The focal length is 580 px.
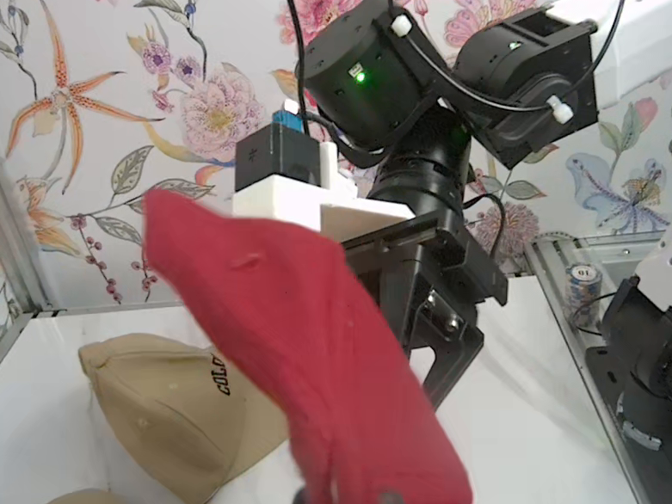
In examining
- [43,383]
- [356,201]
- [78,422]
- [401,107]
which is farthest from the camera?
[43,383]

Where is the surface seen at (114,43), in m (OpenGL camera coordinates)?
(-0.275, 0.247, -0.714)

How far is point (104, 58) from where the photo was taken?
72.5cm

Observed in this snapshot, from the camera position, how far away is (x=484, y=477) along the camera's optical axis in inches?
22.17

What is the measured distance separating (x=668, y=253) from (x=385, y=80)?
1.049 ft

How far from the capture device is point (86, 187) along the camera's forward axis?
0.820 metres

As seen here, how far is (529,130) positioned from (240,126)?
0.508m

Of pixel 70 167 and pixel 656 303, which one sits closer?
pixel 656 303

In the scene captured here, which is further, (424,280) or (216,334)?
(424,280)

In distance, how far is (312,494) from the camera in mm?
87

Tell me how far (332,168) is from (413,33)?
10.1 cm

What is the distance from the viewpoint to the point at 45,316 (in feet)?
2.757

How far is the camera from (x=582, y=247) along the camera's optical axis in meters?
0.828

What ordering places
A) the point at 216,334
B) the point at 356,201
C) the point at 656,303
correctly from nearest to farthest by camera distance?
1. the point at 216,334
2. the point at 356,201
3. the point at 656,303

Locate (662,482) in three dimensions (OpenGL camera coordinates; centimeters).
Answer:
(29.4, -19.1, -52.9)

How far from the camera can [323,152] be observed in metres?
0.263

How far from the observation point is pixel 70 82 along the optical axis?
2.436 ft

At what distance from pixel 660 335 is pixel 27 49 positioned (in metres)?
0.763

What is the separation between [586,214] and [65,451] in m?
0.718

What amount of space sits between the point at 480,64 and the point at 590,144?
49.4 cm

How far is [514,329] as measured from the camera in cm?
71.1

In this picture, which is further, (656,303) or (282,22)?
(282,22)

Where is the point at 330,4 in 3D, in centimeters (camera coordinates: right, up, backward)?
(-0.5, 28.3, -68.2)
